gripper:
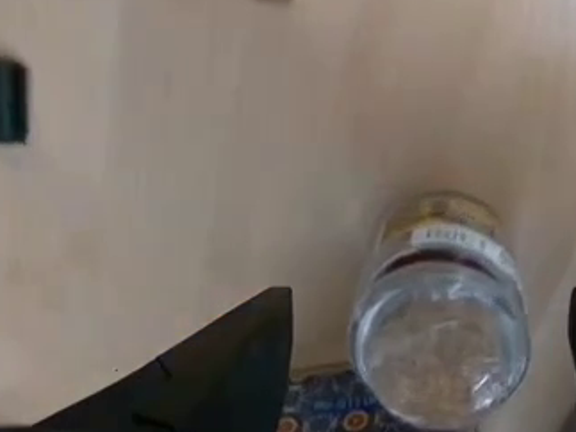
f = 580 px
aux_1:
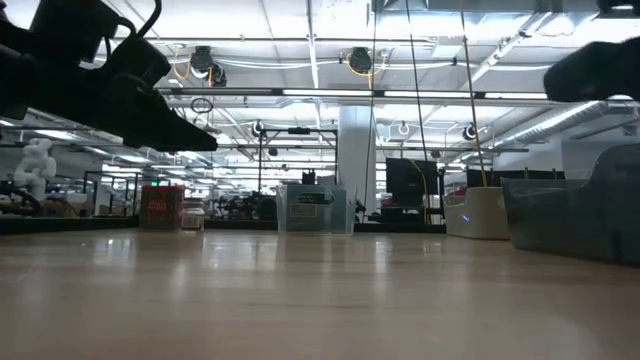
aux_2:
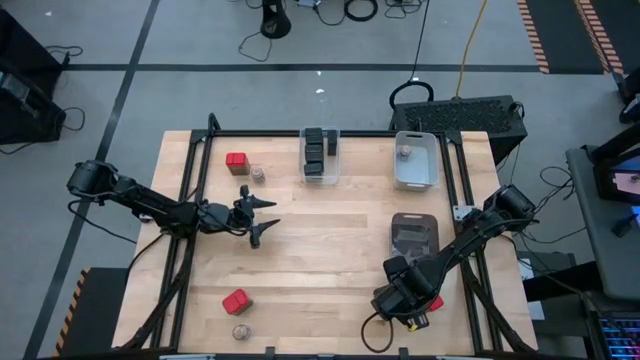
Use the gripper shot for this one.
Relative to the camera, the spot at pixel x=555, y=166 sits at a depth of 14.7 centimetres.
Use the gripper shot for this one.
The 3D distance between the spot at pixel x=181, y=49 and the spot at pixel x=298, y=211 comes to 5.6 centimetres.
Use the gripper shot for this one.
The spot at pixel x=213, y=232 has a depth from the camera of 18.3 centimetres.
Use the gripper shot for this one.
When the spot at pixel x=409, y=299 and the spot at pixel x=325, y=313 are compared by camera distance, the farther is the spot at pixel x=325, y=313.
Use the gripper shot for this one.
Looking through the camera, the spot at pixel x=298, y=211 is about 17.3 centimetres away.
